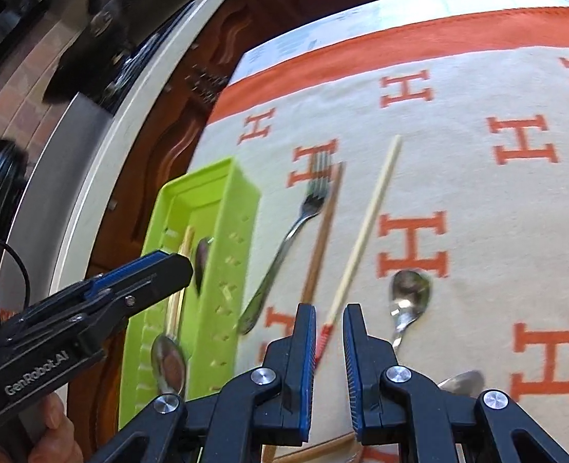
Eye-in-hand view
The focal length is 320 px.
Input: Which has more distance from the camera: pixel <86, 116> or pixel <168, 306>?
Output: Given pixel <168, 306> and pixel <86, 116>, the farther one from the lens is pixel <86, 116>.
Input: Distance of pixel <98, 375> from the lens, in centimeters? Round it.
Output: The distance from the camera to pixel <98, 375> is 38 centimeters.
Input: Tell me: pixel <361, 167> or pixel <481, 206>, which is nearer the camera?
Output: Between pixel <361, 167> and pixel <481, 206>, the one that comes first in depth is pixel <481, 206>.
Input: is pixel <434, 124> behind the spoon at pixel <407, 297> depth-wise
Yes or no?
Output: Yes.
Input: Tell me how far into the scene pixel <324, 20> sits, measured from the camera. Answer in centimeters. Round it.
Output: Pixel <324, 20> appears at a camera distance of 40 centimeters.
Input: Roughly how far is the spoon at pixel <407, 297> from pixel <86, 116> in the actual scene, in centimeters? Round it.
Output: The 3D distance between the spoon at pixel <407, 297> and pixel <86, 116> comes to 54 centimeters.
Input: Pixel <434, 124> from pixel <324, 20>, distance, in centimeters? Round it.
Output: The estimated distance from pixel <324, 20> to pixel <434, 124> is 30 centimeters.
